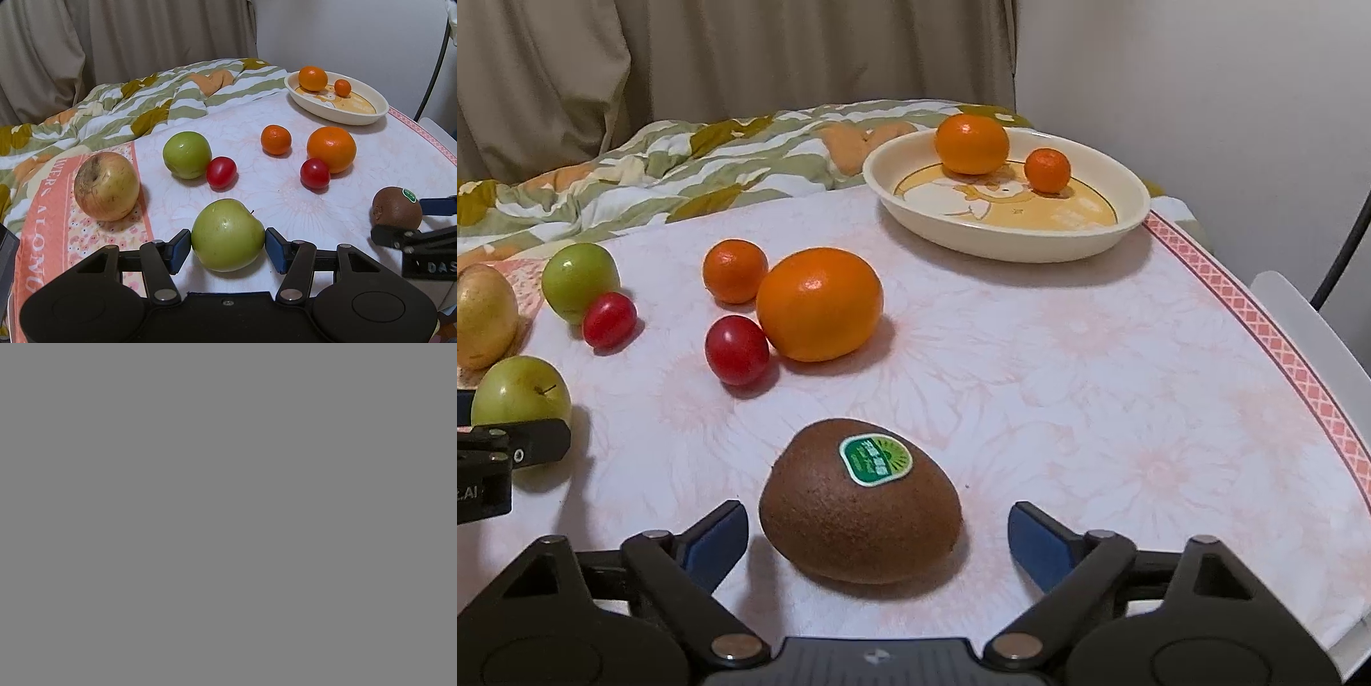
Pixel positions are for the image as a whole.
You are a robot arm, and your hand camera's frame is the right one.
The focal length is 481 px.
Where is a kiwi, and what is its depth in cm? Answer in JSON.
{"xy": [862, 504], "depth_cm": 11.9}
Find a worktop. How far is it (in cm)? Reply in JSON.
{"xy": [1093, 386], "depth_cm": 20.3}
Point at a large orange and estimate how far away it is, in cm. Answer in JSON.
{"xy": [818, 303], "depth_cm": 20.1}
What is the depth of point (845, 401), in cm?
20.8
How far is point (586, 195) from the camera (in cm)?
80.3
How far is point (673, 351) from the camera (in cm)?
23.8
